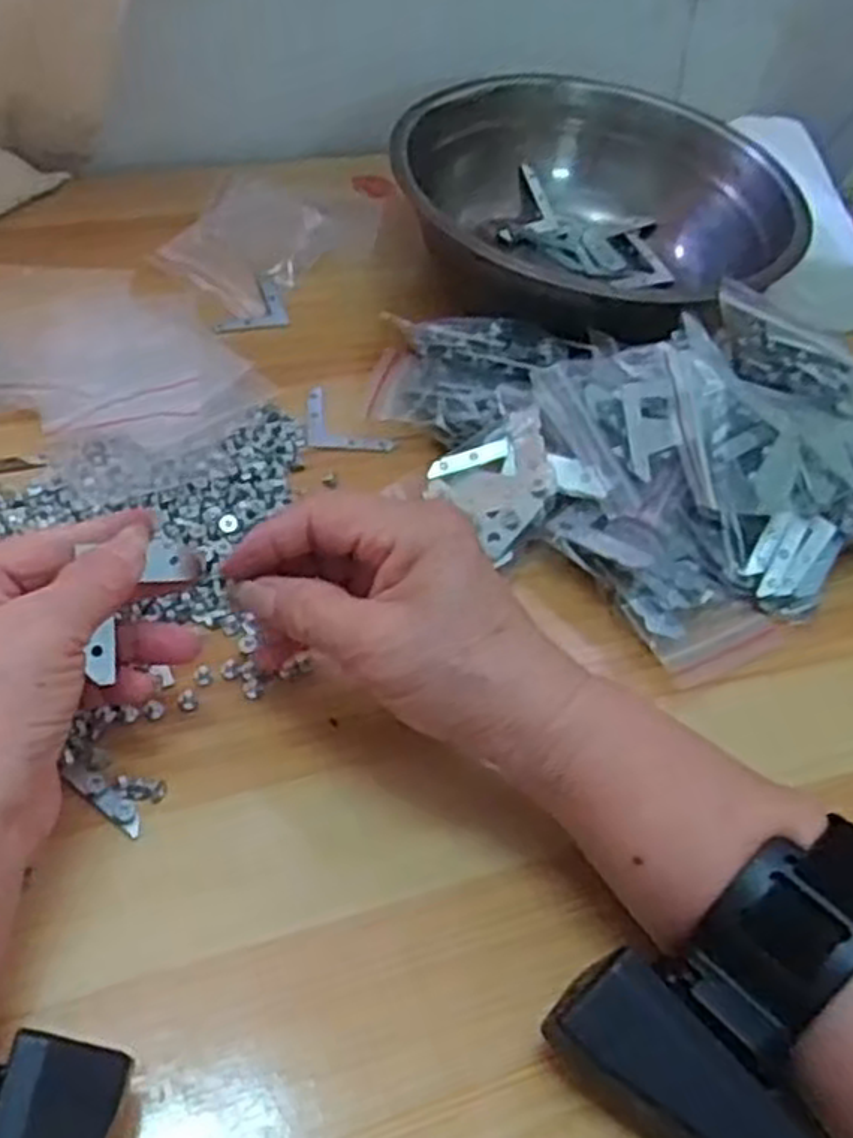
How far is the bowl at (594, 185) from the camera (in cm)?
56.2
